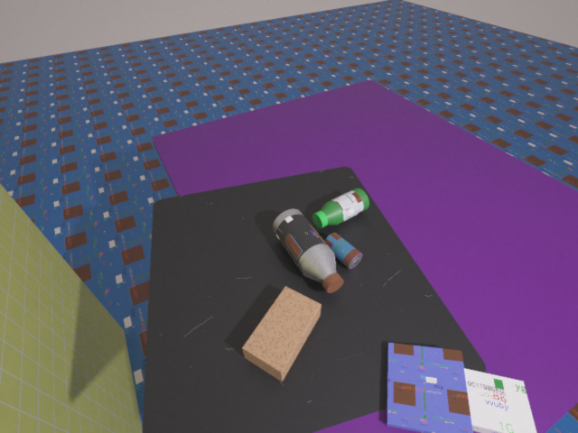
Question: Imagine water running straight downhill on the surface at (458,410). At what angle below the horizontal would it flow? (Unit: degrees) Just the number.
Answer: 13

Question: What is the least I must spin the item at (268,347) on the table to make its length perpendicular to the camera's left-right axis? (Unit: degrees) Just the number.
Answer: 32

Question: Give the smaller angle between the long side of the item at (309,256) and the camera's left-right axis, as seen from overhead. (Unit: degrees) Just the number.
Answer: 62

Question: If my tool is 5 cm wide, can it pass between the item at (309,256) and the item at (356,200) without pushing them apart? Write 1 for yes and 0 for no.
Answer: 0

